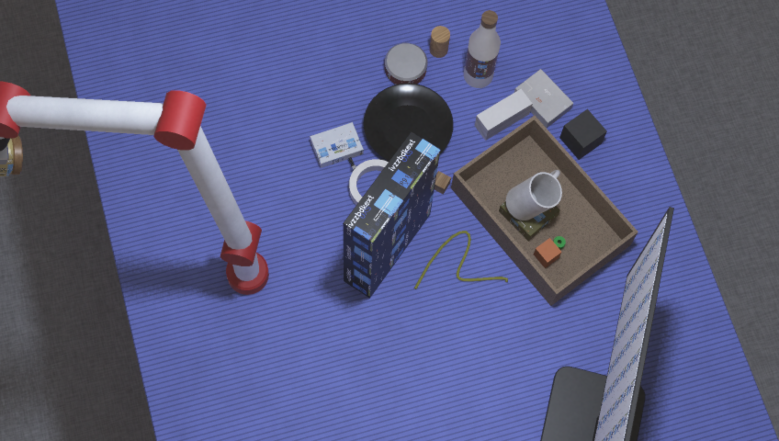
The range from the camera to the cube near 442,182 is 254 cm.
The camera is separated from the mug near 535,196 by 252 cm.
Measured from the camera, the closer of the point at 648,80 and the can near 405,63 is the can near 405,63.
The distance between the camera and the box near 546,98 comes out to 261 cm.
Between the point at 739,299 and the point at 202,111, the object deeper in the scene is the point at 739,299.
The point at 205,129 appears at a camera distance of 260 cm.
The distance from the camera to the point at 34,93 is 342 cm.
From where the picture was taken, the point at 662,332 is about 248 cm away.
